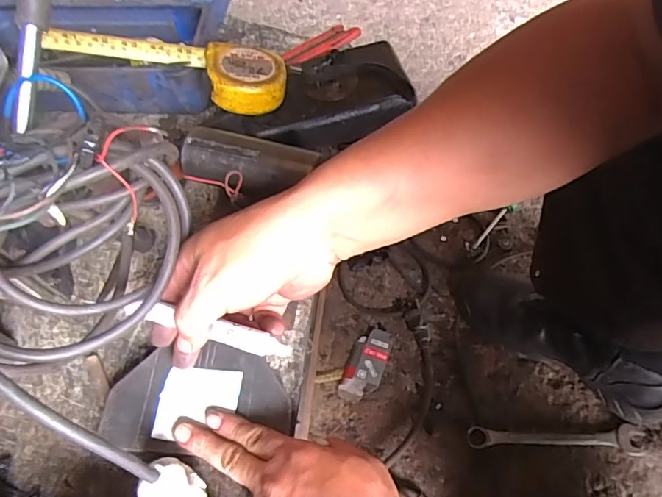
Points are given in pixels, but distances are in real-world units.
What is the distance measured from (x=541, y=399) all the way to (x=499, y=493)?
0.14 metres

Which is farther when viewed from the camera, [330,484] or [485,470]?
[485,470]

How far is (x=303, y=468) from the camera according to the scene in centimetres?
30.9

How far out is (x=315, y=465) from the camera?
1.013ft

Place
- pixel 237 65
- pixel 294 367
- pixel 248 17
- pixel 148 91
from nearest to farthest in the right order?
pixel 294 367, pixel 237 65, pixel 148 91, pixel 248 17

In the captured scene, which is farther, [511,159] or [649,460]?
[649,460]

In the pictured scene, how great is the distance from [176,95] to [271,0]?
70.7cm

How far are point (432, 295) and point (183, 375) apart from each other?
457 mm

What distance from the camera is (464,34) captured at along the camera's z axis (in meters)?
1.02

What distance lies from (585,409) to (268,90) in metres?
0.57

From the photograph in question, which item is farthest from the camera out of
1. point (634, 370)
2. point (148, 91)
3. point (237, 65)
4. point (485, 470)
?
point (485, 470)

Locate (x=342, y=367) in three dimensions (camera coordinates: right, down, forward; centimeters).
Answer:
(1.6, 17.2, 71.5)

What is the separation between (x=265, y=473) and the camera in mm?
320

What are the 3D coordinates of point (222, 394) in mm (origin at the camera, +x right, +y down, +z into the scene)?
(-85, 114, 387)

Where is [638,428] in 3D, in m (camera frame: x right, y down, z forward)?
(0.395, 0.232, 0.638)

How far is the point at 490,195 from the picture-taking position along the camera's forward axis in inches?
12.29

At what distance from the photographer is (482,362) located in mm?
703

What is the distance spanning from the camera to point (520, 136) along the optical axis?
0.975 ft

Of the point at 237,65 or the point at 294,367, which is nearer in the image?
the point at 294,367

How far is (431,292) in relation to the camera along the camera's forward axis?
75.8 cm

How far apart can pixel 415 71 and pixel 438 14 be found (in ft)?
0.58

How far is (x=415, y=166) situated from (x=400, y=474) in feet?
1.58

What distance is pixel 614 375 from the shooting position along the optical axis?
1.927 ft
